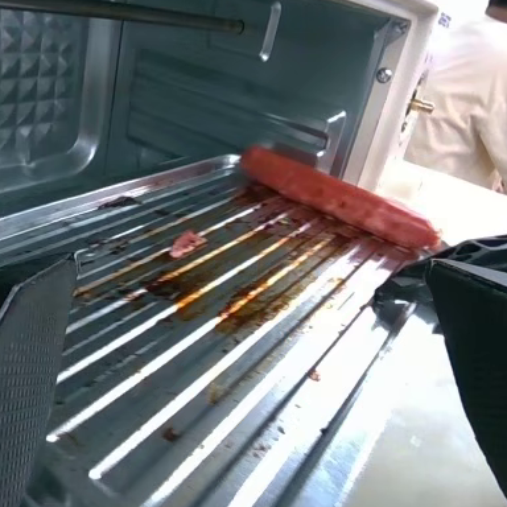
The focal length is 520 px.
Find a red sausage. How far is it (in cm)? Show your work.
Pixel: (299, 182)
Endpoints: (242, 158), (438, 241)
Size in the image = √((438 − 242)² + (241 − 158)²) = 213 px
Physical size ≈ 14.0 cm
Depth = focal length × physical size / size in the image = 520 × 14.0 / 213 = 34.2 cm
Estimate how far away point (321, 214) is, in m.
0.34
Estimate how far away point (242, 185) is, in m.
0.36
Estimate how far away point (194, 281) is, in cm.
25.0
